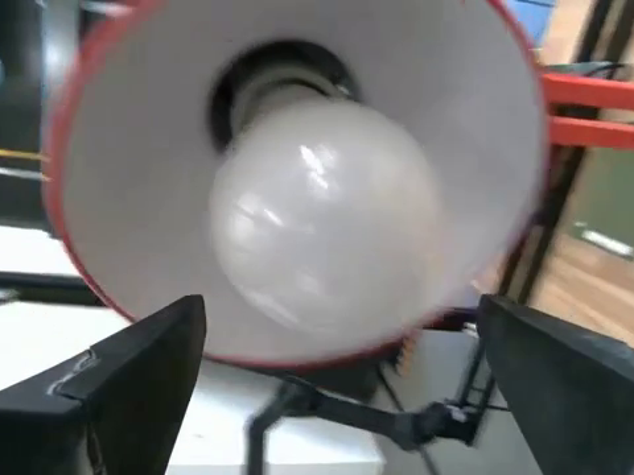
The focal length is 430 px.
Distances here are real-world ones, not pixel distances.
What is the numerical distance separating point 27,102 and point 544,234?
9.322ft

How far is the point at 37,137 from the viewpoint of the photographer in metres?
2.50

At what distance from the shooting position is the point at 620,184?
2.008 ft

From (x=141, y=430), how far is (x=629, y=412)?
0.08 m

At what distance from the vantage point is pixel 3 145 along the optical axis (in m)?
2.47

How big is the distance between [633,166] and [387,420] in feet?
1.86

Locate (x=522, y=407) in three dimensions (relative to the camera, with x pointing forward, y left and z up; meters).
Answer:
(0.089, -0.042, -0.035)

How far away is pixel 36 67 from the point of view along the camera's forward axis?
2.45 meters

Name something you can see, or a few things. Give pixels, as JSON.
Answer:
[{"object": "red lamp shade", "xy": [507, 119]}, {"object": "lightbulb", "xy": [315, 224]}]

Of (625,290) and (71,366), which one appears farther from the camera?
(625,290)

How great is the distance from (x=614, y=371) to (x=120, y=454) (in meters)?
0.08

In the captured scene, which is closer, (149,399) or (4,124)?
(149,399)

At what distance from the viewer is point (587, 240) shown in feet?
2.16

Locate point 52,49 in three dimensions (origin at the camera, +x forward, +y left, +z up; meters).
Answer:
(2.461, 1.569, 1.114)

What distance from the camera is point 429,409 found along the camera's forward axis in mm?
844

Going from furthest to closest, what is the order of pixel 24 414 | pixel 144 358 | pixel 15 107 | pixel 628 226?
pixel 15 107, pixel 628 226, pixel 144 358, pixel 24 414

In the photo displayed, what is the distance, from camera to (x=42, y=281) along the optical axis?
579 millimetres

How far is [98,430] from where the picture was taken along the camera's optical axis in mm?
61
